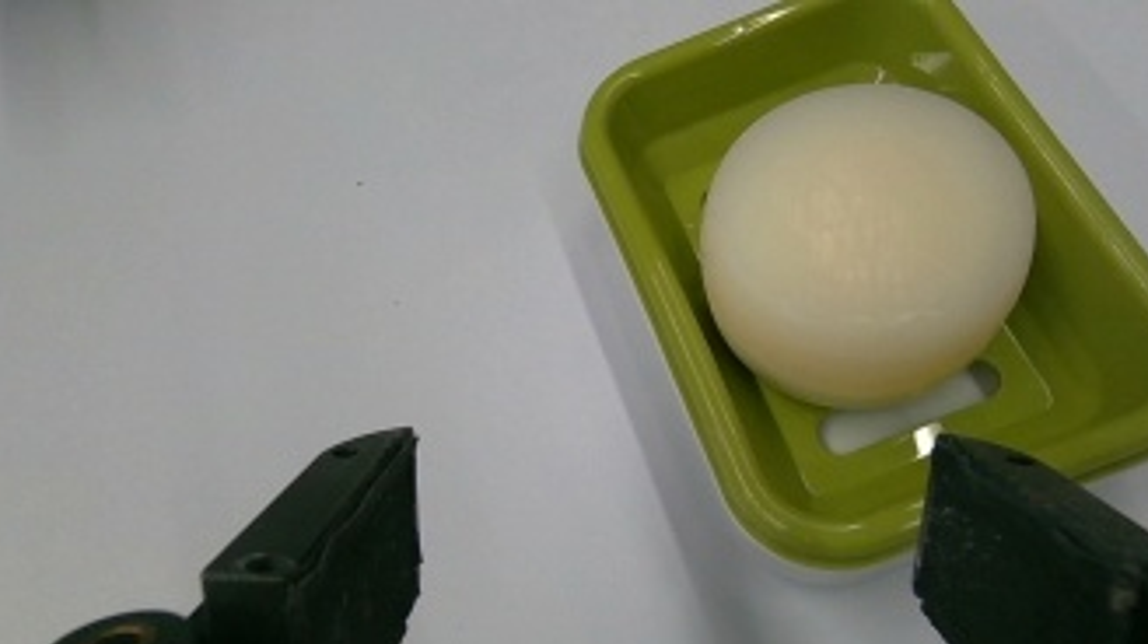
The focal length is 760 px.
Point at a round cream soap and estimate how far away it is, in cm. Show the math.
Position in the image: (866, 239)
Opposite edges: (748, 366), (988, 126)
Size in the image = √((988 − 748)² + (366 − 126)²) = 339 px
Physical size ≈ 6.6 cm
Depth = focal length × physical size ÷ size in the image = 760 × 6.6 ÷ 339 = 14.8 cm
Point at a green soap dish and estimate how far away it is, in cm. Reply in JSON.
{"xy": [1135, 372], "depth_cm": 14.9}
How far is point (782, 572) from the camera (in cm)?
17.2
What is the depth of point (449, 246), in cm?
21.9
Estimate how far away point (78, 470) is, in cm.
21.4
